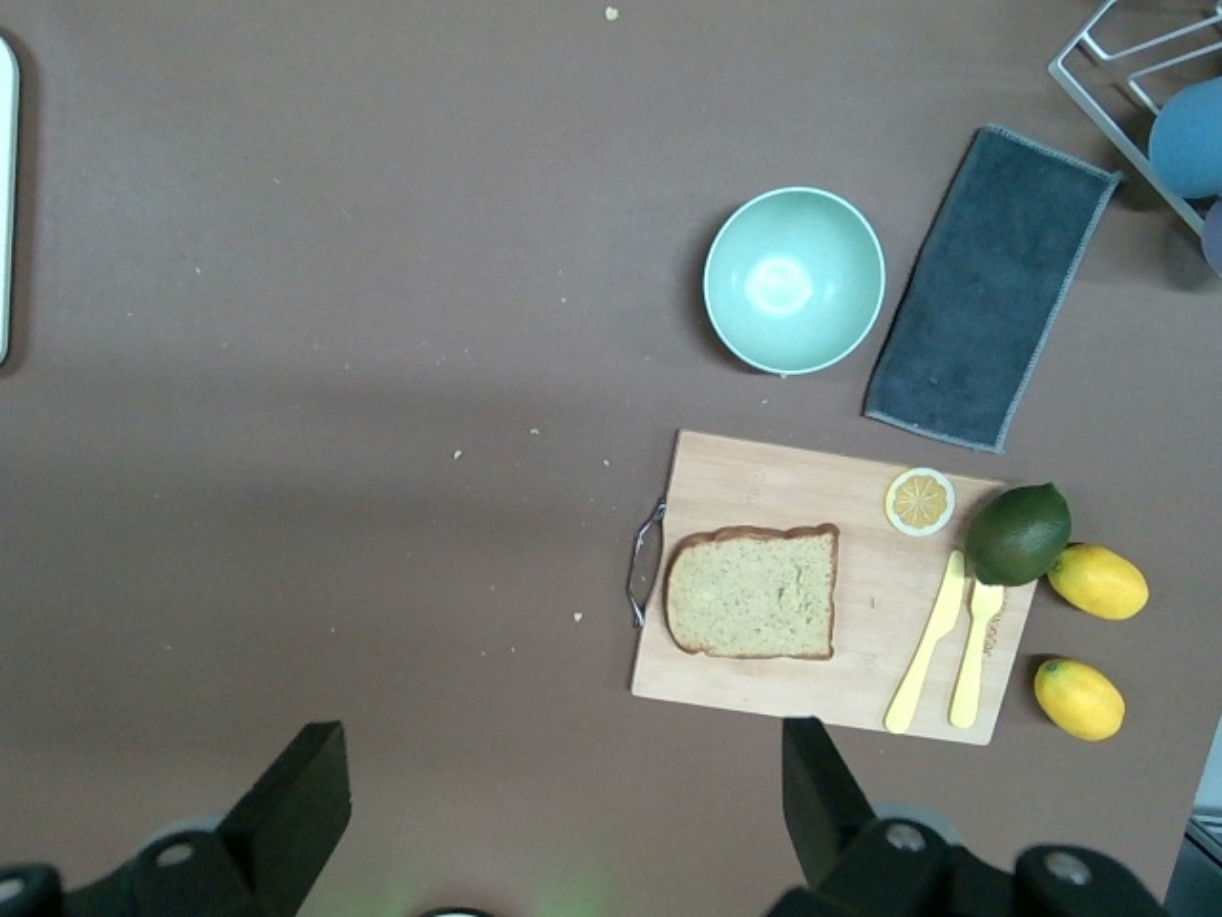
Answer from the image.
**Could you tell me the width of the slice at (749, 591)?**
140 mm

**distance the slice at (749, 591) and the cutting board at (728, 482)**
91 mm

